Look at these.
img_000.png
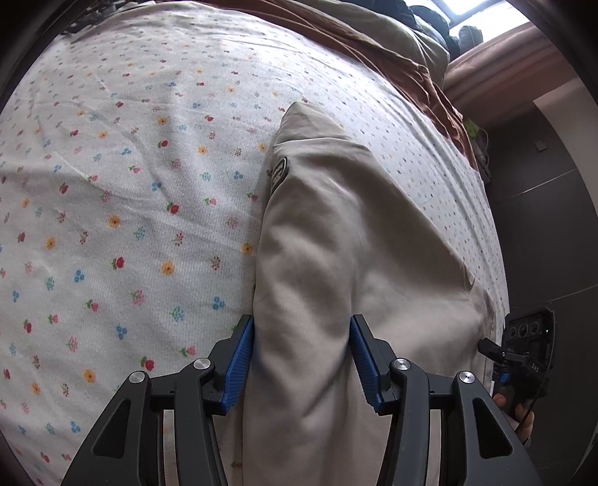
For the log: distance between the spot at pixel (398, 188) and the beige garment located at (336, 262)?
8.0 cm
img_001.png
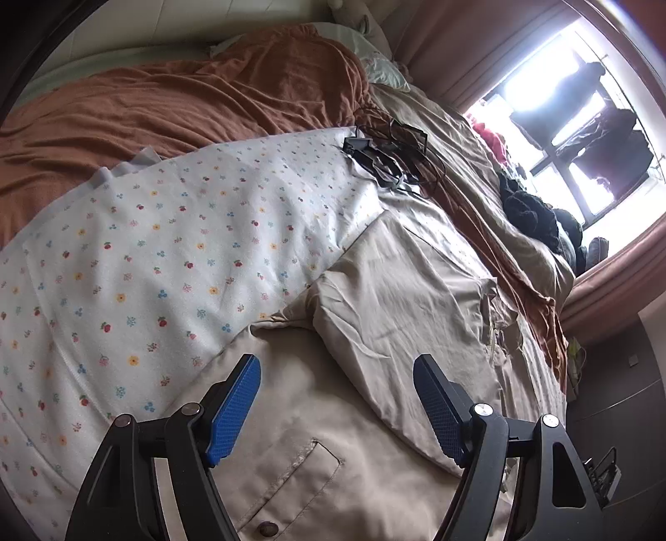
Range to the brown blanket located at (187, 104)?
28.1 cm
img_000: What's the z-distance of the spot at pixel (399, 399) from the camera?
6.1 cm
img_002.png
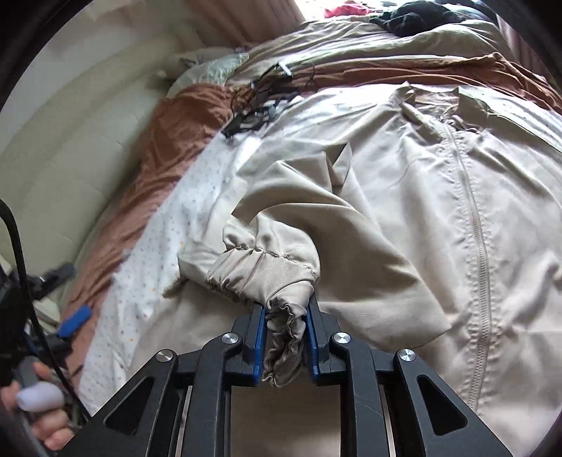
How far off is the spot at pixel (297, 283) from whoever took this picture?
10.8 cm
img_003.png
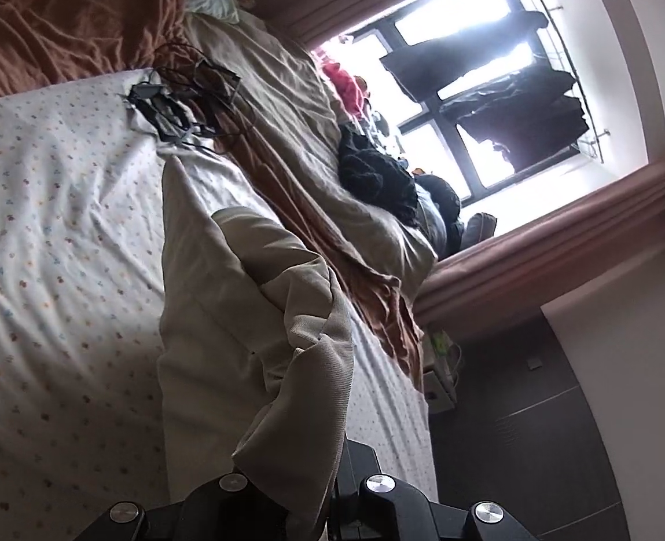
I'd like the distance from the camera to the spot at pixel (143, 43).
54.3 cm
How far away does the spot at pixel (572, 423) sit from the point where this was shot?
143.5 cm
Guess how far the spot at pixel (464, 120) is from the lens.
180.8 cm
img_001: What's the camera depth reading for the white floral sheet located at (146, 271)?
15.8 cm
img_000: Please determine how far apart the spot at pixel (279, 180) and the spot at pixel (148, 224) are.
7.8 cm
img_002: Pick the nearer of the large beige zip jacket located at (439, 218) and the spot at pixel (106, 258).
the large beige zip jacket located at (439, 218)
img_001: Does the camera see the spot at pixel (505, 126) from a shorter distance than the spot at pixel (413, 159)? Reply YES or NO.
NO
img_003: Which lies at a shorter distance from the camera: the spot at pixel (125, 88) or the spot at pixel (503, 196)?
the spot at pixel (125, 88)
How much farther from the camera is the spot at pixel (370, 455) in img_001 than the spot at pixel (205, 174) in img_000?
6.1 cm
